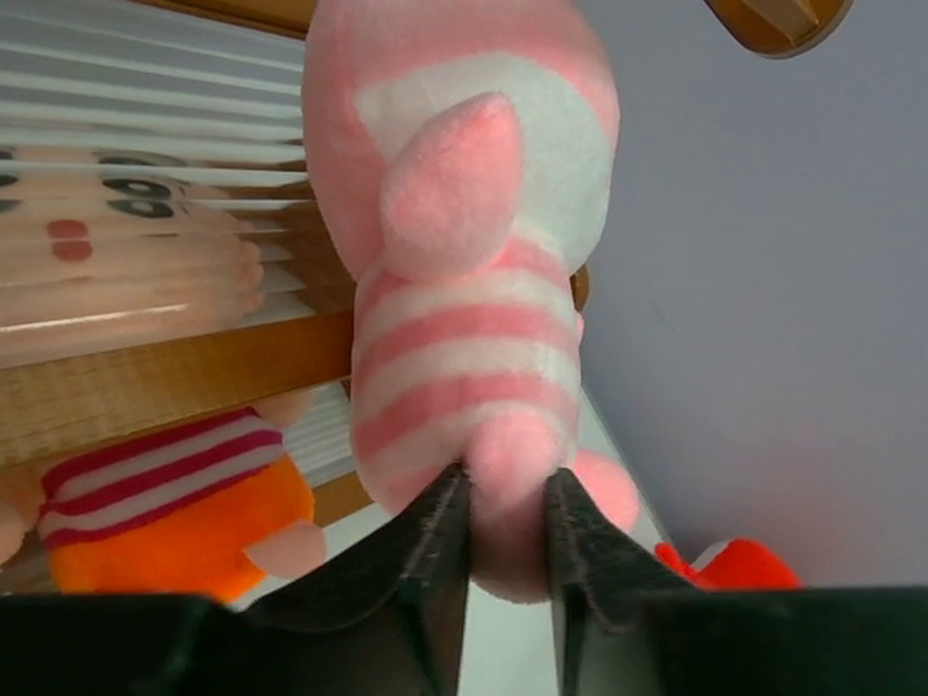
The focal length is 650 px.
- Tool tip moves 0.037 metres along its heading. Still short of the orange-footed striped doll located at (x=196, y=508) afterwards?
- No
- If the hand keeps moving straight where it points, how far until the fingertips are level with the pink striped toy located at (x=460, y=116)? No need to be exact.
- 0.05 metres
- Am I to the right of the orange-footed striped doll located at (x=196, y=508), meaning I should slide left?
- Yes
